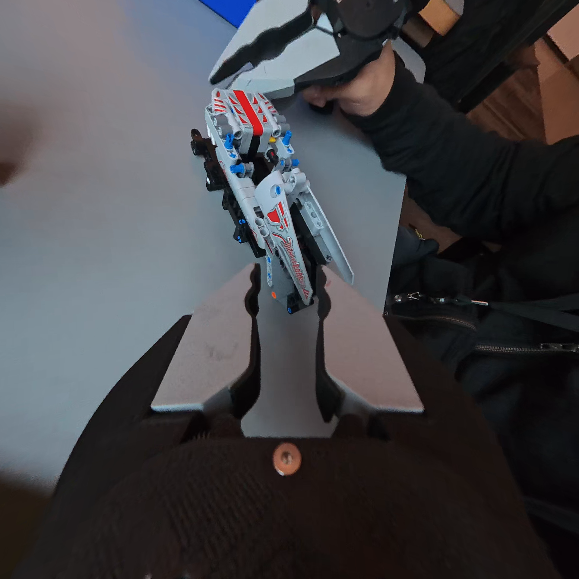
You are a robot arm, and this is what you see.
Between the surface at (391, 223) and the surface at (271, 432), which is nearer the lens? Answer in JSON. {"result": "surface at (271, 432)"}
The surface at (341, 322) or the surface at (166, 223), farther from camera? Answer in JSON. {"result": "surface at (166, 223)"}
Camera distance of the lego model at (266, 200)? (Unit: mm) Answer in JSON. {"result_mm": 159}
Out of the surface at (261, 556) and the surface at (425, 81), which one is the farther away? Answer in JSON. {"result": "surface at (425, 81)"}
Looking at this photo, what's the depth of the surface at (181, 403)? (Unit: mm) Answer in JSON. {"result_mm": 64}
